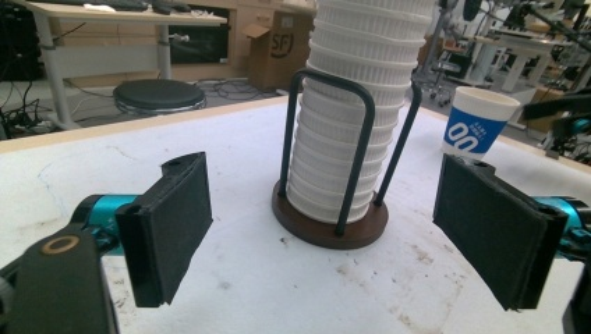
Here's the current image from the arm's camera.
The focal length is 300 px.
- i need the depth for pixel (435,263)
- That's 10 inches.
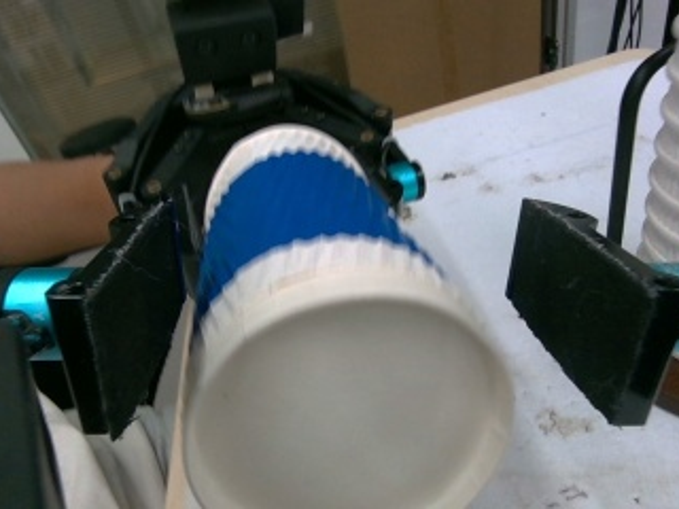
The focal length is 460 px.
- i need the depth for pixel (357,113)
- That's 8 inches.
